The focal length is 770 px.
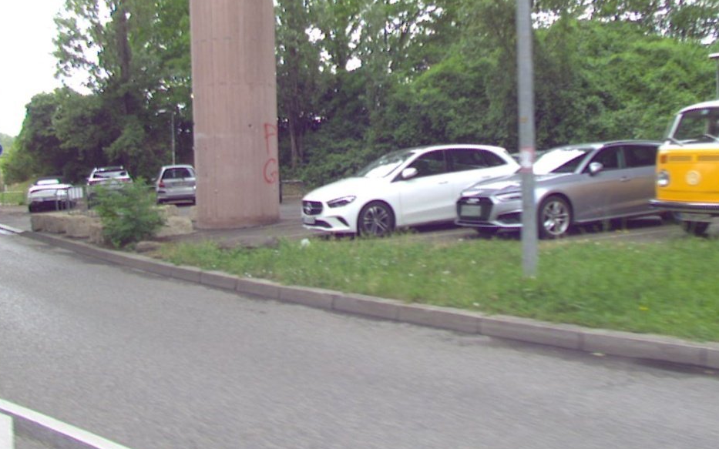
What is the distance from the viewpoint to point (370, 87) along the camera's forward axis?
109 ft

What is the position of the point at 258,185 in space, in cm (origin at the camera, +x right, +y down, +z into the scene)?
(-233, -88, 1758)

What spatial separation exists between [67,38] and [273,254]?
31.9 meters

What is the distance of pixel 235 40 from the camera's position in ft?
56.3

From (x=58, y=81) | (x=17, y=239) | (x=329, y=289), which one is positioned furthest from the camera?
(x=58, y=81)

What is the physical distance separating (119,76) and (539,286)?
41.0 m

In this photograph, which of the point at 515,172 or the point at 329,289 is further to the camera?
the point at 515,172

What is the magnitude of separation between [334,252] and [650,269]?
4.58m

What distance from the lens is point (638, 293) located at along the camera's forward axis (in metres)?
7.66

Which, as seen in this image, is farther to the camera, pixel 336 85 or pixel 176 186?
pixel 336 85

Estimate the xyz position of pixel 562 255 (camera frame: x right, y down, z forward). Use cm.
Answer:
(232, 33, 893)

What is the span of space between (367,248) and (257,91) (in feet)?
25.1

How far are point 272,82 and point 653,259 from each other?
37.0ft

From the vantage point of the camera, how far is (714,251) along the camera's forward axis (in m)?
8.72

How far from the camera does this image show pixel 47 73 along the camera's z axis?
41622mm

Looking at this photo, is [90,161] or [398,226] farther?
[90,161]

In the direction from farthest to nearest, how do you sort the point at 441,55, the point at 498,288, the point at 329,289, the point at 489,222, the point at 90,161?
the point at 90,161
the point at 441,55
the point at 489,222
the point at 329,289
the point at 498,288

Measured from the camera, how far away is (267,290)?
1016 cm

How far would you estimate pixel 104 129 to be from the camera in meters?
43.1

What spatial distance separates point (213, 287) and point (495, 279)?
4.09 meters

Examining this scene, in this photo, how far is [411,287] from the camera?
28.8 ft

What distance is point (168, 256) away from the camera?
13020 millimetres

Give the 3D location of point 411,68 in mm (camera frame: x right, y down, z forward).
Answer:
(2477, -7376, 37052)
